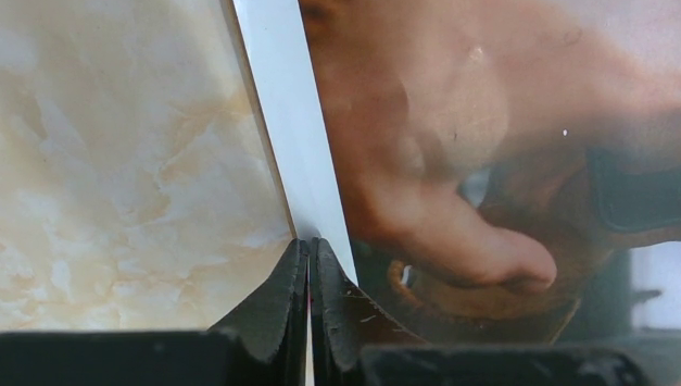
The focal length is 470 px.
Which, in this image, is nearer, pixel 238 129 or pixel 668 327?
pixel 238 129

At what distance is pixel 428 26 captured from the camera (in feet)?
0.407

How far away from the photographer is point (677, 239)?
0.484ft

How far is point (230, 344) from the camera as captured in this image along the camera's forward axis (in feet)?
0.108

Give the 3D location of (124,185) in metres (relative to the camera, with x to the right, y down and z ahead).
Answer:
(-0.070, -0.002, 0.148)

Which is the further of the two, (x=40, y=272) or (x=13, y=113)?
(x=40, y=272)

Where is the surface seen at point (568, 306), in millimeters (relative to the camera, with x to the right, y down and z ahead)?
(75, 37, 159)

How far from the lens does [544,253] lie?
152mm

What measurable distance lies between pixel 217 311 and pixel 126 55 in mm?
92

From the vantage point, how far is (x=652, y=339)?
163 millimetres

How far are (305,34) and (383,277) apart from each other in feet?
0.265

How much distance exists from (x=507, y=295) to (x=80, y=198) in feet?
0.476

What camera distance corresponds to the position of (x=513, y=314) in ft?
0.528

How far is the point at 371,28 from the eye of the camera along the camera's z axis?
12.4 cm

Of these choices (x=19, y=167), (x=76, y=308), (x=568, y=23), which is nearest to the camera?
(x=568, y=23)

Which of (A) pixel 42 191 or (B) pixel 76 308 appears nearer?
(A) pixel 42 191

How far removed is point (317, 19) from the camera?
12.3cm

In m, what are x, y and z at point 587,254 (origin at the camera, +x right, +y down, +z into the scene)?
(0.077, 0.019, 0.151)

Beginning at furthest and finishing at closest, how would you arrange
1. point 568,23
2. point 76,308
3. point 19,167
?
point 76,308 > point 19,167 > point 568,23

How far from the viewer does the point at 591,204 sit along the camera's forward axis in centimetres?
14.4

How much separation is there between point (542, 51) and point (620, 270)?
76 millimetres

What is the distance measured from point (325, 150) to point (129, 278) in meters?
0.087
